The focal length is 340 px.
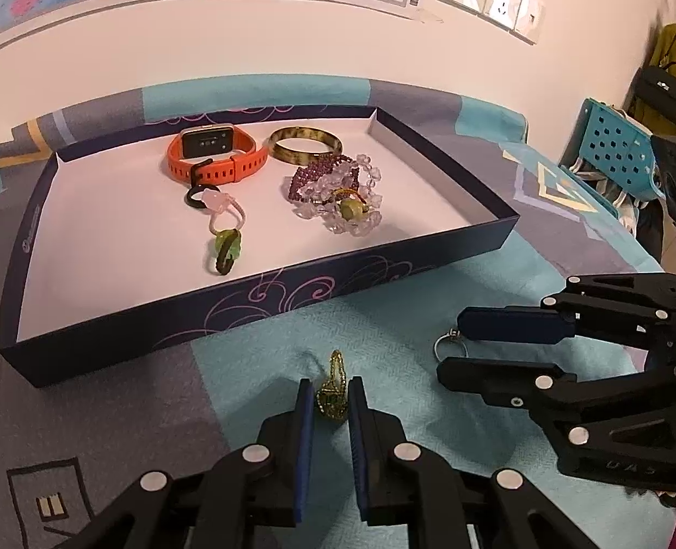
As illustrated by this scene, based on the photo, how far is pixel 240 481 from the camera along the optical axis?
0.063 meters

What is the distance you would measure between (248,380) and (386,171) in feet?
0.674

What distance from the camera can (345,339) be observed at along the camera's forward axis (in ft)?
0.483

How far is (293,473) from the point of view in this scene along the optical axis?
70 millimetres

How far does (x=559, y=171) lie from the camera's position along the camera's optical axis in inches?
16.57

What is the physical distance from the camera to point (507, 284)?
198 mm

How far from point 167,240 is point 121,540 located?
15.2cm

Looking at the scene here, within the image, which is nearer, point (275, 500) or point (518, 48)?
point (275, 500)

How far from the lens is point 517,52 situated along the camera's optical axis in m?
0.418

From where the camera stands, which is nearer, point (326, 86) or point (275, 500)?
point (275, 500)

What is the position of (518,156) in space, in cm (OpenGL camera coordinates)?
(25.5, 17.1, -40.3)

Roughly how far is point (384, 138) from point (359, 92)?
0.097 m

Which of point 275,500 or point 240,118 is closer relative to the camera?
point 275,500

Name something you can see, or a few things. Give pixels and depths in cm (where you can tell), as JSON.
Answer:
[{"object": "blue plastic basket", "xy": [610, 147]}, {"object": "dark blue tray", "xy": [271, 301], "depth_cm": 13.8}, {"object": "ring", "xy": [449, 337]}]

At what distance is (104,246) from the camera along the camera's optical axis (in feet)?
0.504

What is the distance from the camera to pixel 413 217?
0.226 metres

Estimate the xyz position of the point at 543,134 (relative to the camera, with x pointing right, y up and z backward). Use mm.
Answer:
(464, 327, -607)

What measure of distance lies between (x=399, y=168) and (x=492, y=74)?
0.353m
